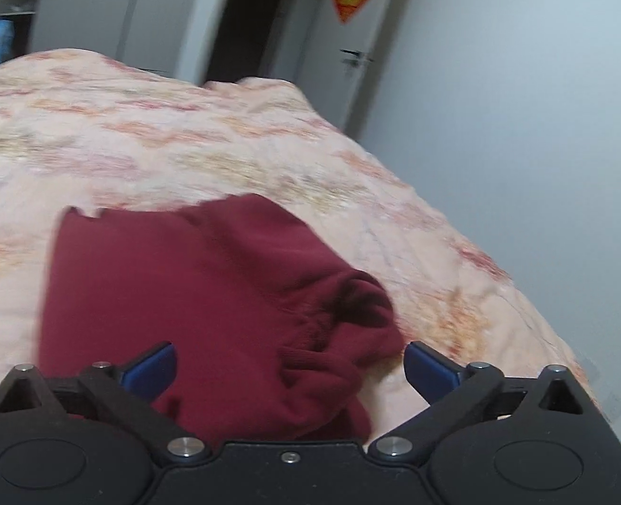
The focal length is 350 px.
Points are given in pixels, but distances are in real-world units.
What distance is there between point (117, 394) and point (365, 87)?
288.6 cm

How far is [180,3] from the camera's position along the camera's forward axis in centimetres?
210.1

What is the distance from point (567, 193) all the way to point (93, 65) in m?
2.101

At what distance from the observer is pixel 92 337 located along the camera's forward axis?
17.5cm

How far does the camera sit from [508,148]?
1.492 metres

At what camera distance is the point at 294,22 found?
3499mm

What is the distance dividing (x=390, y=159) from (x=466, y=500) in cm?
243.0

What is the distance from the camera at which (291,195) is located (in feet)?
1.822

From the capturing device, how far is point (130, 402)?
7.1 centimetres

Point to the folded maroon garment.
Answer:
[192,293]

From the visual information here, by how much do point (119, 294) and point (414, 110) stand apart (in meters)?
2.268

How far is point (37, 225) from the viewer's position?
0.299 metres

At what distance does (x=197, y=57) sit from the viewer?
7.930ft

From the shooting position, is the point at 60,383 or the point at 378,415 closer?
the point at 60,383

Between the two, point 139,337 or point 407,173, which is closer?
point 139,337

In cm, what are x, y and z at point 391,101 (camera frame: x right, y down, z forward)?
(58.3, -106.3, 231.3)

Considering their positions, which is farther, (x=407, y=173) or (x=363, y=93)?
(x=363, y=93)

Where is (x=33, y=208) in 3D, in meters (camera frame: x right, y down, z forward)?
(-0.319, -0.053, 0.317)
